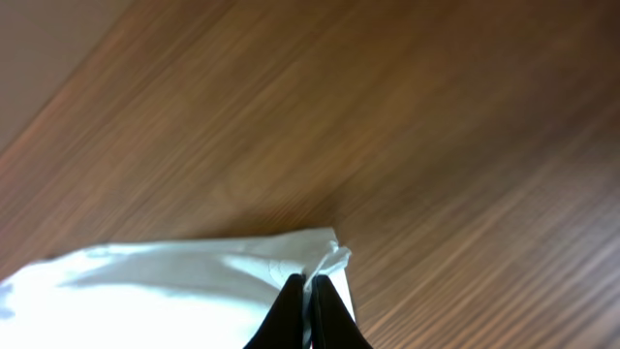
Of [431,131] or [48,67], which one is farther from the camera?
[48,67]

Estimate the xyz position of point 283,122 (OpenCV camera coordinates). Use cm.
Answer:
(-2.6, -5.6, 35.0)

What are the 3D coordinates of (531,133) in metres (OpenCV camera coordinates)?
(0.206, -0.037, 0.286)

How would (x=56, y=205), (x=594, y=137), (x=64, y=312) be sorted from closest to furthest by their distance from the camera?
1. (x=594, y=137)
2. (x=64, y=312)
3. (x=56, y=205)

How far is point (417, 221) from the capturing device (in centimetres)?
29.8

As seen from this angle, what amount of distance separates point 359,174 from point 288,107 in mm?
110

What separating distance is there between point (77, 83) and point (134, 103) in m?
0.108

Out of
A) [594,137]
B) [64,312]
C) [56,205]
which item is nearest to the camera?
[594,137]

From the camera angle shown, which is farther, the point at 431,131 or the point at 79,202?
the point at 79,202

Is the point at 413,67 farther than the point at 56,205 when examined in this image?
No

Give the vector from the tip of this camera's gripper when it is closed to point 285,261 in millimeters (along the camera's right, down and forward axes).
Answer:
(-22, 55, 226)

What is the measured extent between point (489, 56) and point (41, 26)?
0.512m

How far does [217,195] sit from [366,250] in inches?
6.85

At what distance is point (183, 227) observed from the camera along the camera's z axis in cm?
35.9

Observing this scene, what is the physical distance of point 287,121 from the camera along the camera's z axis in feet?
1.145

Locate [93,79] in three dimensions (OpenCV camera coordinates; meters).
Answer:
(-0.295, -0.129, 0.430)

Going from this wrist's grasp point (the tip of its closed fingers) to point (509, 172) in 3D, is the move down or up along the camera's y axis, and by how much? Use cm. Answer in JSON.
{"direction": "up", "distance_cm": 3.6}

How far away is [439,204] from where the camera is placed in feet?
0.971

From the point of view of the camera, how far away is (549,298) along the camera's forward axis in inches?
10.32

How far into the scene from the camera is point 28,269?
40.5 cm

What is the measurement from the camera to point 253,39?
37.8 cm

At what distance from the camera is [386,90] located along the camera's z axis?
32.7 cm

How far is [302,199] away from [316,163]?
40 millimetres

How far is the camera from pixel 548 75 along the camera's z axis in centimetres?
29.0

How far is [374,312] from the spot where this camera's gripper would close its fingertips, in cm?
23.0

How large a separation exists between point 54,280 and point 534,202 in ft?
1.783

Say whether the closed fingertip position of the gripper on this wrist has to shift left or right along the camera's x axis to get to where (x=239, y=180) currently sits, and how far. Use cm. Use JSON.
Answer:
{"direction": "left", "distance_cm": 7.5}
